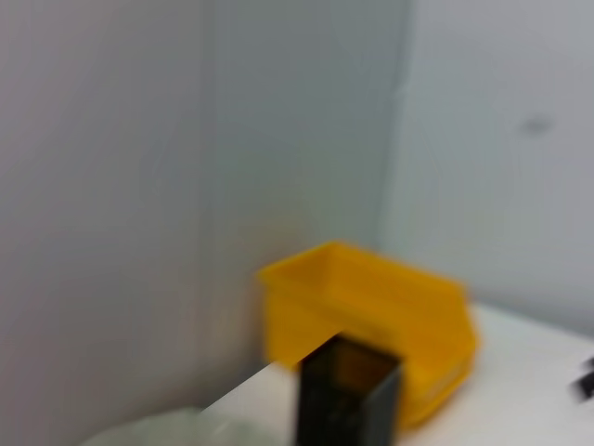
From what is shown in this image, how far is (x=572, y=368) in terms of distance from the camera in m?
0.69

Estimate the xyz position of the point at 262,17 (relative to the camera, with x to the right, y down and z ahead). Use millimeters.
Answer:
(-28, -205, 559)

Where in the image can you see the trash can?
(371,308)

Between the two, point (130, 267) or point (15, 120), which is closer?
point (15, 120)

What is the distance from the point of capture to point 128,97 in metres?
0.46

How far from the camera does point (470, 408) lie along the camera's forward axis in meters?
0.61

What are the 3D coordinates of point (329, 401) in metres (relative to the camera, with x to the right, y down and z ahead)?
(0.032, 0.147, 0.473)

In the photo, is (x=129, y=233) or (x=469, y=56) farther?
(x=469, y=56)

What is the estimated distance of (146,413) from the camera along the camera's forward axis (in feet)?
1.89

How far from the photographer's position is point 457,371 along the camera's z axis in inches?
23.69

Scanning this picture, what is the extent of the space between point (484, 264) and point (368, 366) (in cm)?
41.0

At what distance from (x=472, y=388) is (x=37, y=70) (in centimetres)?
54.5

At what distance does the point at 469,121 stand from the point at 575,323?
12.89 inches

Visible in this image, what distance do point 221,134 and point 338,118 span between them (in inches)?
8.45

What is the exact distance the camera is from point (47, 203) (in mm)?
430

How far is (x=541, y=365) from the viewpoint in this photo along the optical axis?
69.9 cm

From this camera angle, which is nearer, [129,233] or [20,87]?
[20,87]

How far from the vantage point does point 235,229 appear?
614mm
